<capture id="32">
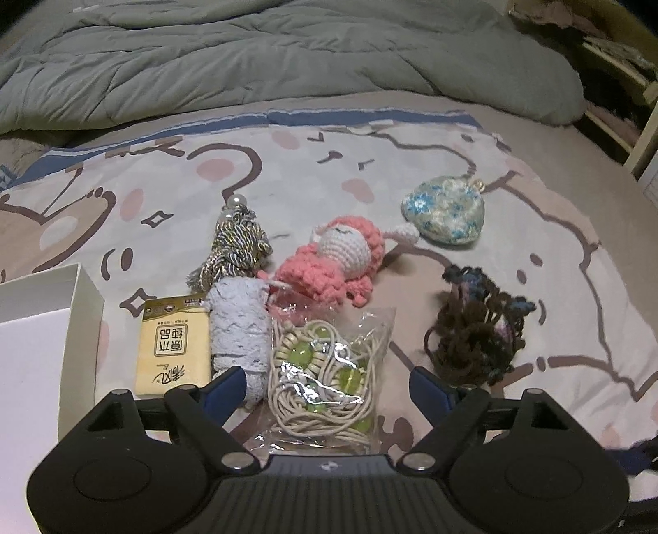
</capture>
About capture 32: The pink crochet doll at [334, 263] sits 0.217 m from the camera.
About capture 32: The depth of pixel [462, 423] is 0.075 m.
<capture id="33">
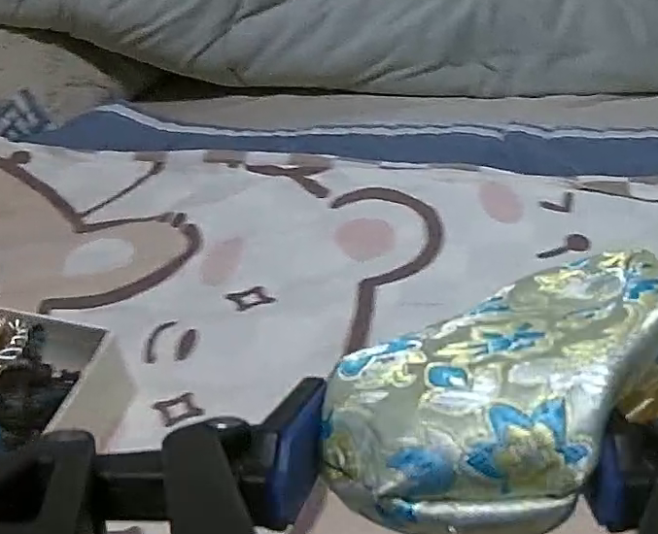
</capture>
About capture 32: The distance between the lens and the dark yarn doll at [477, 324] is 0.185 m.
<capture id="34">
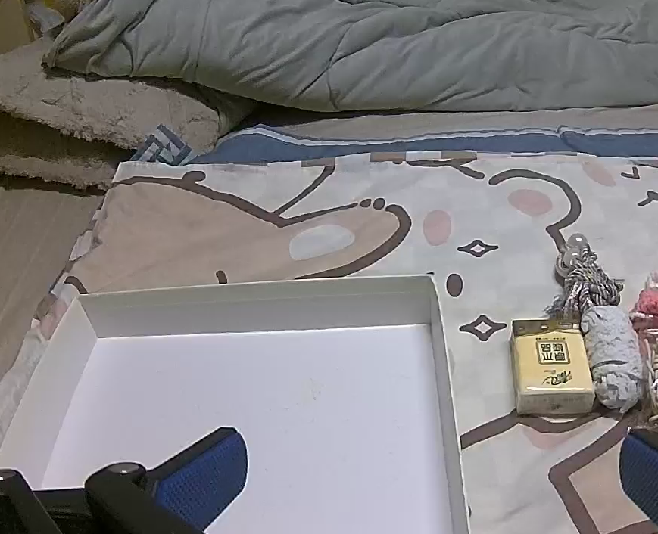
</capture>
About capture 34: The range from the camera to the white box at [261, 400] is 0.418 m.
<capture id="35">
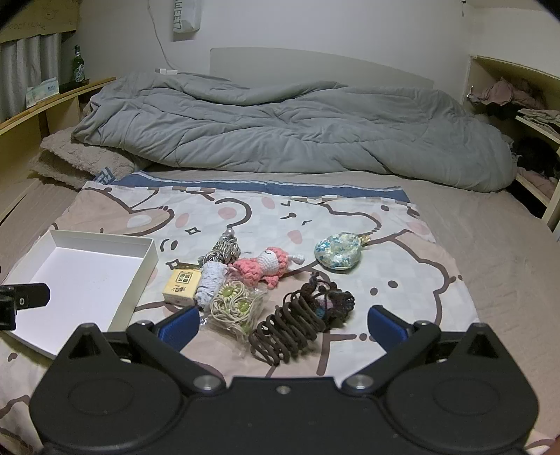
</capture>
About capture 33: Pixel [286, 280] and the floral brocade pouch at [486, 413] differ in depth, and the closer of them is the floral brocade pouch at [486, 413].
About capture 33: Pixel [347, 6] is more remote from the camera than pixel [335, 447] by 0.609 m.
